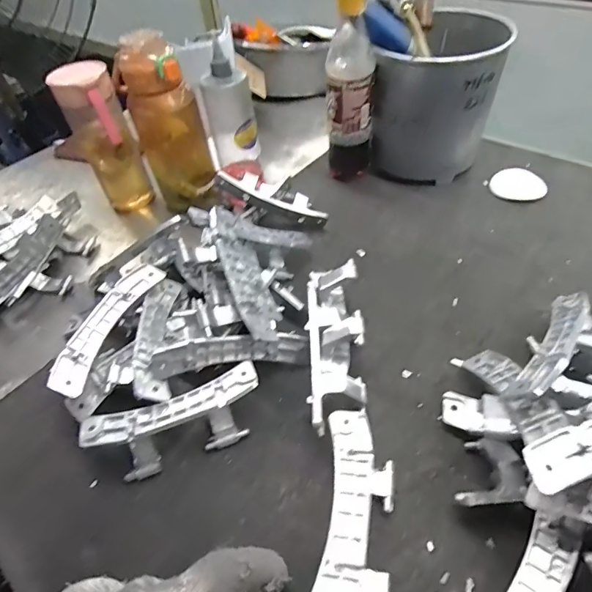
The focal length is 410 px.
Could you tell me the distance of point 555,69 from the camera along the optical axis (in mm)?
809

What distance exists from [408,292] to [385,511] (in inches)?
9.42

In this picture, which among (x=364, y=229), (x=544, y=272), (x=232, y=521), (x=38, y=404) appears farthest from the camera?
(x=364, y=229)

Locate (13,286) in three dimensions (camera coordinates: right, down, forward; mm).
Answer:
(-338, -12, 495)

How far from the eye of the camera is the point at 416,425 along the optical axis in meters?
0.373

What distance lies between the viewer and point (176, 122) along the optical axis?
54.5 centimetres

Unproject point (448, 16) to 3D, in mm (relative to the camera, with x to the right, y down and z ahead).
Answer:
(207, -380, 563)

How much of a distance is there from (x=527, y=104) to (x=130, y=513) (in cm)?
90.0

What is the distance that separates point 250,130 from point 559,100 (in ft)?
2.011

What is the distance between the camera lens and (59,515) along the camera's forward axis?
34.9 cm

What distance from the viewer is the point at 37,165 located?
0.729 m

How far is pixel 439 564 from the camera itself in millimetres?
305

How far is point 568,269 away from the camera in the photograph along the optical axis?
1.567ft

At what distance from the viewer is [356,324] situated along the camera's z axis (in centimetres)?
39.1

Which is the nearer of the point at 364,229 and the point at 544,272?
the point at 544,272

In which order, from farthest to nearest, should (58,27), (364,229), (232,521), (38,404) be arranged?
(58,27) → (364,229) → (38,404) → (232,521)

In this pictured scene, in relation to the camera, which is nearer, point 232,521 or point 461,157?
point 232,521

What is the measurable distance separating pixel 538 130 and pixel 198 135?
590 mm

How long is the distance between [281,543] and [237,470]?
6.9 cm

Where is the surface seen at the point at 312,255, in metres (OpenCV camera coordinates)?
(0.021, -0.051, 0.524)

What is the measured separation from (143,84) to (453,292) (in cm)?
44.0

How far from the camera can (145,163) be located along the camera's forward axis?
605 mm

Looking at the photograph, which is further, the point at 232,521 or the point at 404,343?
the point at 404,343
